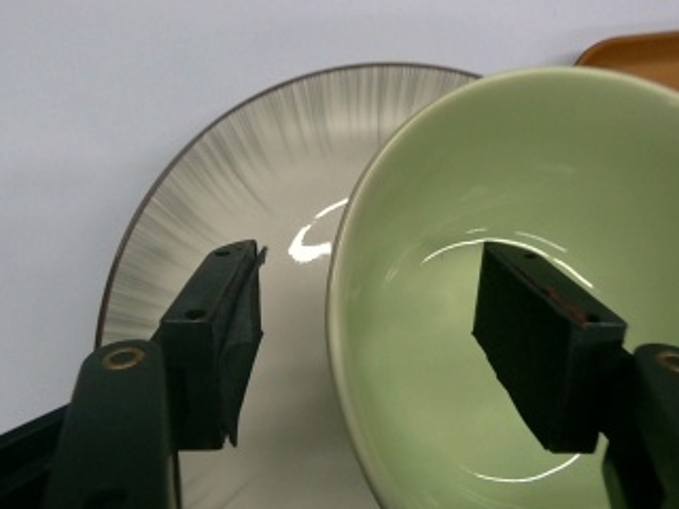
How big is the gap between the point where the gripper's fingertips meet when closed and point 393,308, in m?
0.029

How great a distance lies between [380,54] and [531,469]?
15.9cm

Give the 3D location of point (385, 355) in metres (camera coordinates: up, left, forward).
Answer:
(-0.030, -0.013, 0.136)

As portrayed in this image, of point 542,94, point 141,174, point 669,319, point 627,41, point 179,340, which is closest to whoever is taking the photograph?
point 179,340

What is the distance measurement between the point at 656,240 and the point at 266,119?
12.1 cm

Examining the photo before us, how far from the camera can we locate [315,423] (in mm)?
142

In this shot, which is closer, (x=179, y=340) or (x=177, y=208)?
(x=179, y=340)

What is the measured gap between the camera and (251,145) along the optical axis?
0.485ft

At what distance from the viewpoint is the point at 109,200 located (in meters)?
0.154

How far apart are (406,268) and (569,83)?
6.4 cm

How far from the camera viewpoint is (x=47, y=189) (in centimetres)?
15.2

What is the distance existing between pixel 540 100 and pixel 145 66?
0.455 ft

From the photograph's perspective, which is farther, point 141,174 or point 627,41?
point 627,41

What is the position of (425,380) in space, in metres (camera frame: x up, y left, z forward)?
(-0.038, -0.026, 0.140)

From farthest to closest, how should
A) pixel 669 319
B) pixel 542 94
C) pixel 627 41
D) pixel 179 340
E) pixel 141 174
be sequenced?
pixel 627 41 > pixel 141 174 > pixel 669 319 > pixel 542 94 > pixel 179 340

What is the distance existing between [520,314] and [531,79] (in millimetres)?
57

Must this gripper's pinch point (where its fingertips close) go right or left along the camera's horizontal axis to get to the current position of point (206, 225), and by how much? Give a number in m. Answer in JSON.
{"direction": "left", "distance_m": 0.048}

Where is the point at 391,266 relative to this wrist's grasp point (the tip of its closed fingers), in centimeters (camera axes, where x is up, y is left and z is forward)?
(0.4, -0.9, 2.3)

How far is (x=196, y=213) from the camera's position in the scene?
0.141m

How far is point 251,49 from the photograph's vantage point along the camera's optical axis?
0.589ft

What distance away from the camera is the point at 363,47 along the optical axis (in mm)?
188

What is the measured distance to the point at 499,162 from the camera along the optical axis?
12.9cm

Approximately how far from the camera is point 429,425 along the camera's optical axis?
13.5cm

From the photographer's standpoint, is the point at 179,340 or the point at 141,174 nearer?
the point at 179,340

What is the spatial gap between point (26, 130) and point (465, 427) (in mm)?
176

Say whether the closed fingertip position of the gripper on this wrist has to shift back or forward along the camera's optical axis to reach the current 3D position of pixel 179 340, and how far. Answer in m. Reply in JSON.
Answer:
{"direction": "back", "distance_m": 0.045}

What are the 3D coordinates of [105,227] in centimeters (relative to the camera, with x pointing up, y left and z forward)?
(0.9, 7.8, 15.1)
